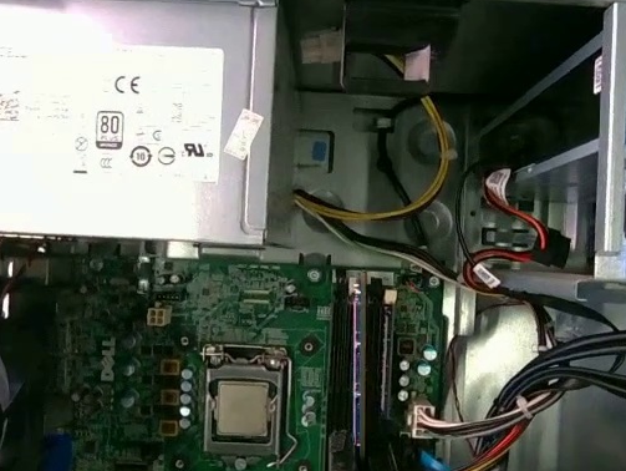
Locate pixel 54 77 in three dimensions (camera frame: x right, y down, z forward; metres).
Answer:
(-0.082, -0.050, 0.161)

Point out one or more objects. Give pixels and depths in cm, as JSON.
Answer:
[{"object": "motherboard", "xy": [182, 328], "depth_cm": 29.9}]

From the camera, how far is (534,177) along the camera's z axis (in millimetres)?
222

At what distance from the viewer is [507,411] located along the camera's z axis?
24.5 cm

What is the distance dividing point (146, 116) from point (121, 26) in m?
0.030

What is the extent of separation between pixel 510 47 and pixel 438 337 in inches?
6.56

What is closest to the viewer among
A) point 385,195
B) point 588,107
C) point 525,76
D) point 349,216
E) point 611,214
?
point 611,214

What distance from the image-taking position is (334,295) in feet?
0.962

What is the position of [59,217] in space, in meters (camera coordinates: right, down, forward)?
(-0.081, -0.006, 0.159)

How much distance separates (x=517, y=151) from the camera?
23.7 centimetres

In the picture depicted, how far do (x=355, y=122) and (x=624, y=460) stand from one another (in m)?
0.281

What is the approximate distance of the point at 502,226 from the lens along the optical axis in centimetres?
30.1

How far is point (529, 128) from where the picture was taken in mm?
229

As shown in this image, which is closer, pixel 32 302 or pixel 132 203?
pixel 132 203

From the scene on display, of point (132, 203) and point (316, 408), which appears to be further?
point (316, 408)

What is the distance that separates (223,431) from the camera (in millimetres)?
290

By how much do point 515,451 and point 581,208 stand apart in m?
0.161

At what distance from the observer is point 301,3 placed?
6.79 inches
